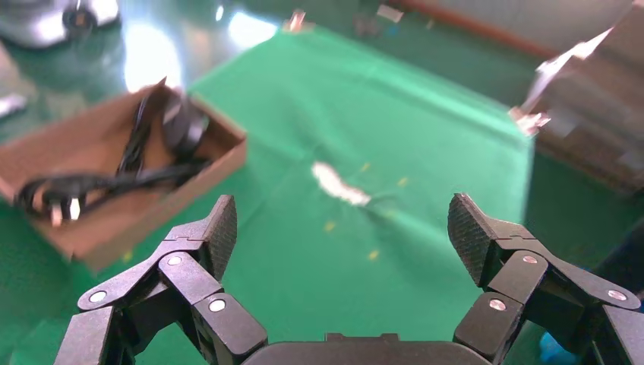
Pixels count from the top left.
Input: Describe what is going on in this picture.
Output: A two-fingered black gripper is held open above a surface covered with green cloth, with a small whitish object lying in the middle. An open brown box on the left holds a black cable and a dark rounded item. The background is blurry, with shiny reflections at the upper left.
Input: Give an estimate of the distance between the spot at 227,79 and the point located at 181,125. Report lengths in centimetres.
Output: 19.9cm.
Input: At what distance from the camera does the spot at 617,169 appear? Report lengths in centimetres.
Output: 160.5cm.
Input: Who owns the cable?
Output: Can't tell from the photo.
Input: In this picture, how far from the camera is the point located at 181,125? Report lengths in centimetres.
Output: 45.2cm.
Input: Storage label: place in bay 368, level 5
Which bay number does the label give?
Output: The label gives bay 368.
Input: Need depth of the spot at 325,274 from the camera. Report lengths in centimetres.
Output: 40.9cm.
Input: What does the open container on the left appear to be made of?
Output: It looks like it is made of cardboard.
